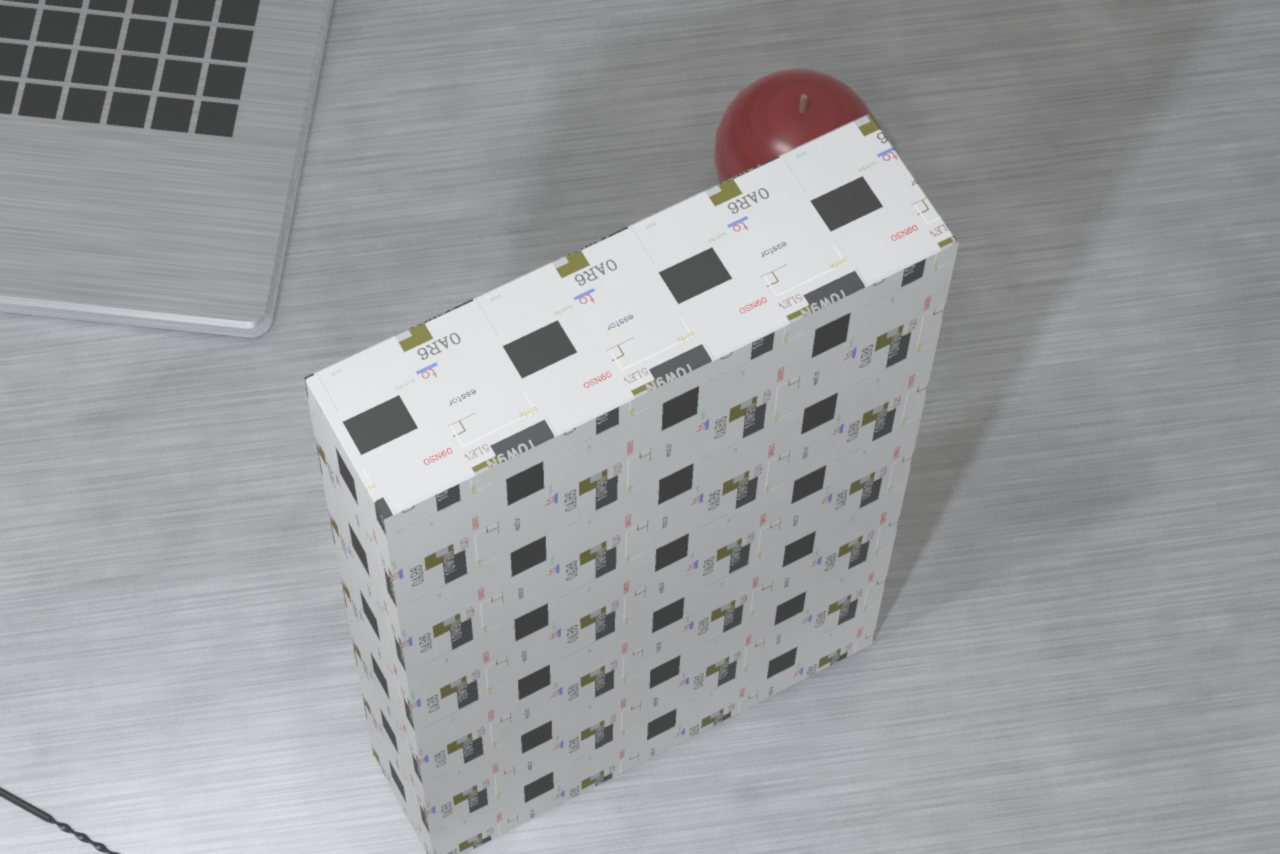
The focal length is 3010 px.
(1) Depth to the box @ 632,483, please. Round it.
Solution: Roughly 0.9 m
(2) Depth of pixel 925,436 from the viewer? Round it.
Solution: Roughly 1.2 m
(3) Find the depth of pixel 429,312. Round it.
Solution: Roughly 1.3 m
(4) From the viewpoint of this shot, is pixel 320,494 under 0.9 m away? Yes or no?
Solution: No
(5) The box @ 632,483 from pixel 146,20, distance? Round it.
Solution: Roughly 0.5 m
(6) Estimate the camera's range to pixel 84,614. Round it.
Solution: Roughly 1.2 m
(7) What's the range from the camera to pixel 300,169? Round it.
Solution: Roughly 1.3 m
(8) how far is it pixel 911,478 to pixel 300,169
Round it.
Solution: Roughly 0.3 m
